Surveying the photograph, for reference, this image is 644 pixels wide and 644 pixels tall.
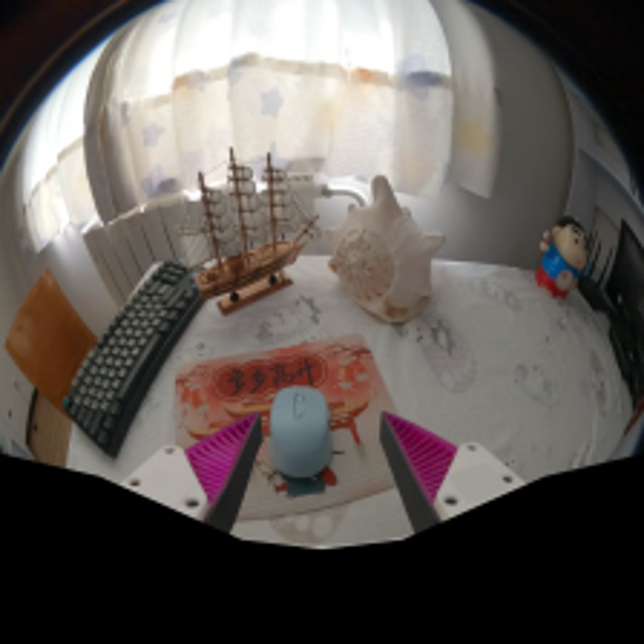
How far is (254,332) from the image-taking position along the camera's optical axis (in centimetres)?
34.8

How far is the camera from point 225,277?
0.33 m

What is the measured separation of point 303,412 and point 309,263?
1.032 feet

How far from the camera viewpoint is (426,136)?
1.233 ft

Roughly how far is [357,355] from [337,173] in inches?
17.21

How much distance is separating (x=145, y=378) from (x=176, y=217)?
0.48 m

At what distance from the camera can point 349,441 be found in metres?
0.25

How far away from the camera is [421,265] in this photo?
1.066ft

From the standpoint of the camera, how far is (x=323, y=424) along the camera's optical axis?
0.22 metres

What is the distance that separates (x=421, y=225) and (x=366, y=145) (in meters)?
0.33

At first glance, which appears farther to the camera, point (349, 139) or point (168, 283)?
point (349, 139)

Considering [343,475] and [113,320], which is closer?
[343,475]

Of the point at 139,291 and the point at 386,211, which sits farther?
the point at 139,291

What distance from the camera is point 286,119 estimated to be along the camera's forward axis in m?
0.44

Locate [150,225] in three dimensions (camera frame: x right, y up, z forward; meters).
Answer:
(-0.482, 0.268, 0.546)

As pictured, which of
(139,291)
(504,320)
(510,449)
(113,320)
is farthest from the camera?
(504,320)

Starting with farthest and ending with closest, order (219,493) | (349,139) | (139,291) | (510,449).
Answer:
(349,139) → (139,291) → (510,449) → (219,493)

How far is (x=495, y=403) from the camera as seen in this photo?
0.878ft

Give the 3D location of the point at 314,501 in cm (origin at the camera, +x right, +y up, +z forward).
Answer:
(-0.7, -17.8, 20.0)

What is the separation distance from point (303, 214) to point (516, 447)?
1.502ft

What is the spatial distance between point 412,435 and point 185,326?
0.34m

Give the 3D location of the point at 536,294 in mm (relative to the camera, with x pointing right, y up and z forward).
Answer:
(508, 62, 428)

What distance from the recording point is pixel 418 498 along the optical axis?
0.07 meters
